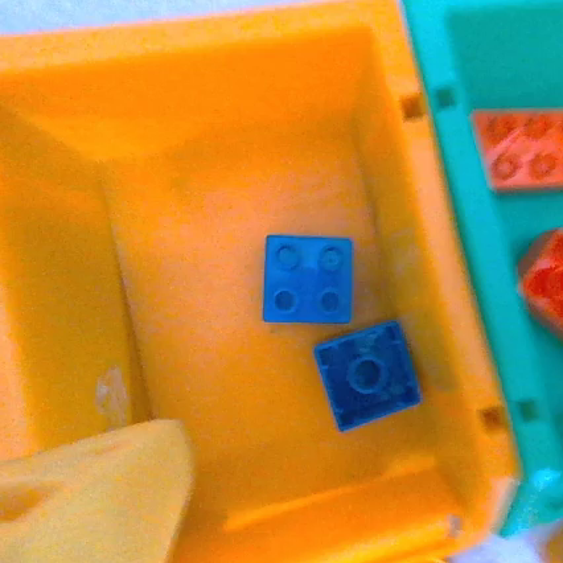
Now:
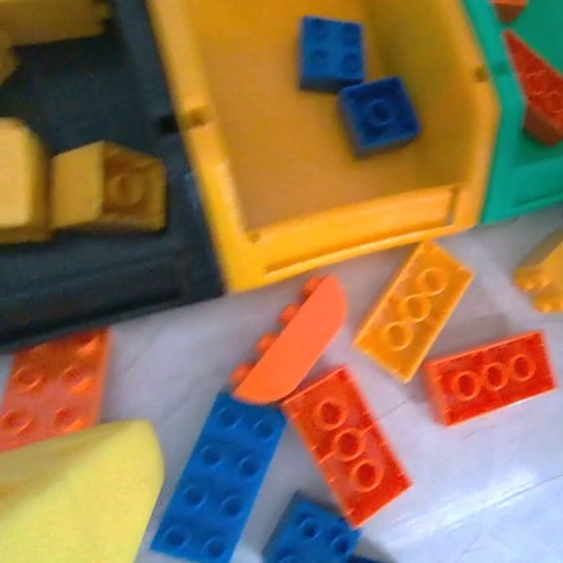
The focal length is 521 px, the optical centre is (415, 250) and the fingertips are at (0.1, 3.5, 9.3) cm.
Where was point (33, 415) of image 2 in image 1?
out of view
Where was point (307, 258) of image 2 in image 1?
out of view
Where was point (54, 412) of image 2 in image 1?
out of view
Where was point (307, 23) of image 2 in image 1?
[273, 248]
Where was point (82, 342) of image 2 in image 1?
out of view
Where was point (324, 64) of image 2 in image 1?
[291, 312]
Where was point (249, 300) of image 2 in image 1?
out of view
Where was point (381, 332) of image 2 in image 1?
out of view
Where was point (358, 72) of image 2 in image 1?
[341, 313]
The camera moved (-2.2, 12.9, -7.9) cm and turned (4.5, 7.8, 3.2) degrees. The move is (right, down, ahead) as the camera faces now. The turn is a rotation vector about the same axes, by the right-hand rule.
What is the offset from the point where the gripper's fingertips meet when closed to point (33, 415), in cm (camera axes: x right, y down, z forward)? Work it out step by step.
In image 1: out of view, so can't triangulate
Depth ~ 19.1 cm
Right of the camera ~ -14.2 cm
Down from the camera ~ 6.1 cm
From the fingertips = (right, down, depth) - fingertips = (-14.2, 6.1, 19.1) - (0.1, 3.5, 9.3) = (-14.3, 2.6, 9.8) cm
If I closed now, would that point be between the fingertips? no
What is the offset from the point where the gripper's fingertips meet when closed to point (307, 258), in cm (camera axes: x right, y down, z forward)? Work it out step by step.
In image 1: out of view, so can't triangulate
Depth ~ 22.3 cm
Right of the camera = (x - centre x) * depth / focal length = (307 - 415) * 22.3 / 521 = -4.6 cm
Down from the camera = (y - centre y) * depth / focal length = (258 - 250) * 22.3 / 521 = 0.3 cm
From the fingertips = (right, down, depth) - fingertips = (-4.6, 0.3, 22.3) - (0.1, 3.5, 9.3) = (-4.7, -3.2, 13.0) cm
If I closed now, would that point be between the fingertips? no
